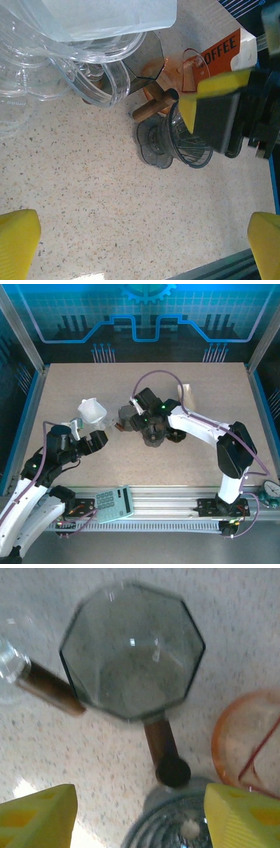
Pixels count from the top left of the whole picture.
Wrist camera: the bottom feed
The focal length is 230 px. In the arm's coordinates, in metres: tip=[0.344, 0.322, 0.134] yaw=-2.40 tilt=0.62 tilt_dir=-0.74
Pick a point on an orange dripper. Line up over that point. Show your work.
Orange dripper: at (267, 749)
Spot straight below the gripper: (148, 767)
Gap right in the picture ~ 0.110 m
Gap up in the picture ~ 0.016 m
Picture right, in the arm's axes = (cos(yaw), sin(yaw)) = (cos(-2.40), sin(-2.40)) = (-0.737, -0.675)
Picture up, in the arm's axes = (-sin(yaw), cos(yaw)) = (0.675, -0.737)
Move = gap right * picture right + gap up * picture up = 0.110 * (-0.737, -0.675) + 0.016 * (0.675, -0.737) = (-0.070, -0.086) m
Goal = tip + move = (0.344, 0.322) + (-0.070, -0.086) = (0.274, 0.236) m
Distance to move = sqrt((-0.070)**2 + (-0.086)**2) = 0.111 m
Lined up before moving (within 0.02 m)? 0.111 >= 0.02, so no
